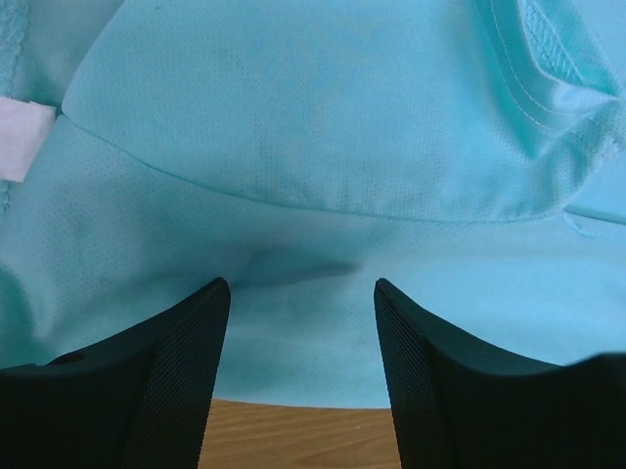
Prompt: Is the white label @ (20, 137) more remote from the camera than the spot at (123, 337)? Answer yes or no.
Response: Yes.

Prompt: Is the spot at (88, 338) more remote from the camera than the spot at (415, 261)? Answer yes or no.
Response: No.

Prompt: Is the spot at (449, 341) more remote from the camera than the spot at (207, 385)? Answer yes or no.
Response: No.

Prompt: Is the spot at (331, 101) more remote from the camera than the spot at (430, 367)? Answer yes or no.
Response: Yes.

